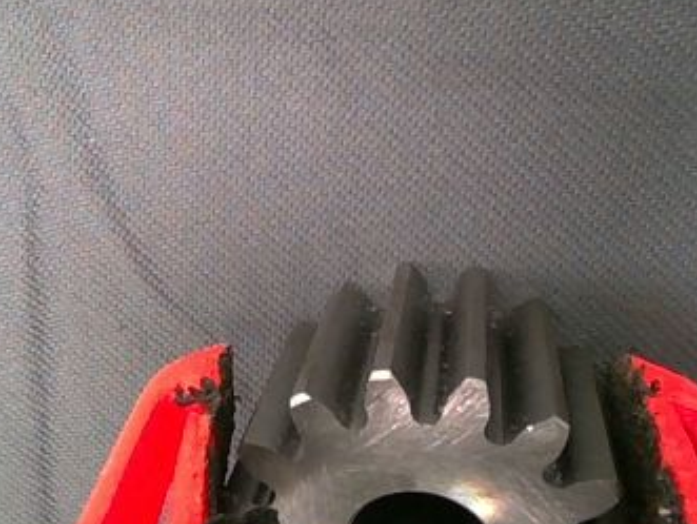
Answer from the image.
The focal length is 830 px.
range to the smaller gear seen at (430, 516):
3 in
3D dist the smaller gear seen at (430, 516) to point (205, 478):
1 in
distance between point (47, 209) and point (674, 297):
3 in
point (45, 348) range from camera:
5 in
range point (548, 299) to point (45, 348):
3 in
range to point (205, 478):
3 in
